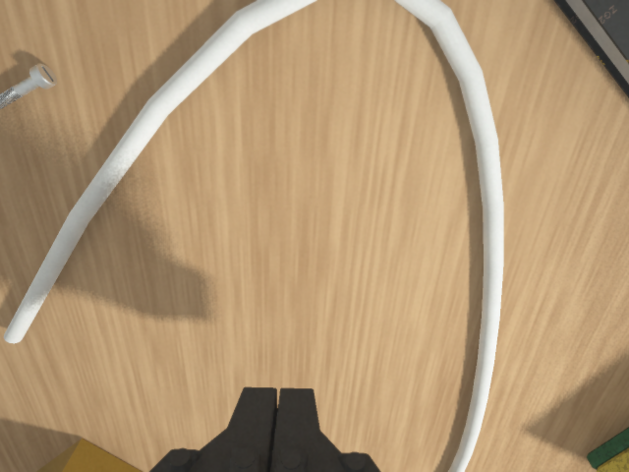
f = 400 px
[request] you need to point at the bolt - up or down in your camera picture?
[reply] up
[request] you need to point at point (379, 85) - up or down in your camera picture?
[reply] up
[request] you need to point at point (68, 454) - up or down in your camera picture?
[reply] down
